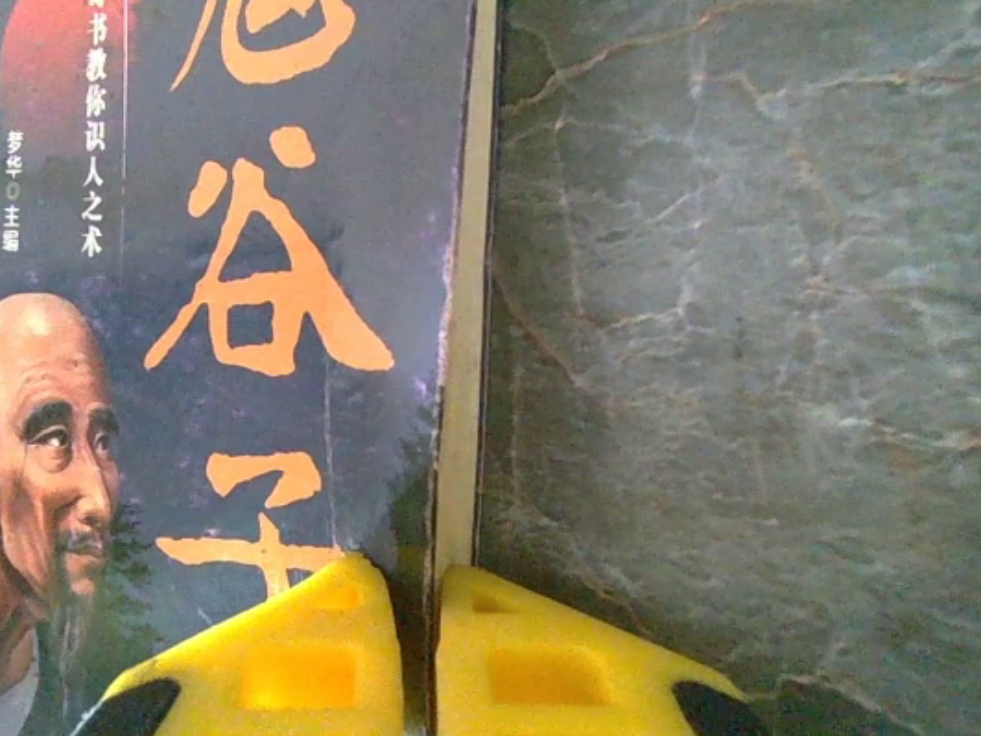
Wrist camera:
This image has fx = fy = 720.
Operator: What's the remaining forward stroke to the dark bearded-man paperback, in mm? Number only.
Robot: 40
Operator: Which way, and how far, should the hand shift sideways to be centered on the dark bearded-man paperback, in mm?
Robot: left 41
